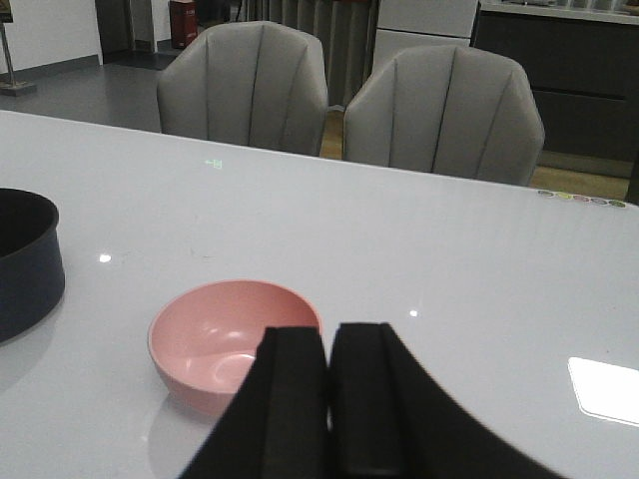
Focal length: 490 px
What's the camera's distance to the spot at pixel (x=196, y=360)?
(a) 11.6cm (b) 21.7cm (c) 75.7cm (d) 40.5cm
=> (d) 40.5cm
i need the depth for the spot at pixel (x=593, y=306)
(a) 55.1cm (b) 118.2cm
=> (a) 55.1cm
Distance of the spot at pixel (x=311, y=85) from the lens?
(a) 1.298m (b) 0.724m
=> (a) 1.298m
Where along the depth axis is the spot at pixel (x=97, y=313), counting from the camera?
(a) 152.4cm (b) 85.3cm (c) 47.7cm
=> (c) 47.7cm
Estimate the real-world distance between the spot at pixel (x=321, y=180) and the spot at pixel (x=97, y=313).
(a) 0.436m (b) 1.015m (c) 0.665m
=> (a) 0.436m
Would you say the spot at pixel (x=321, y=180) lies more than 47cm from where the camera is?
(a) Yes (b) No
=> (a) Yes
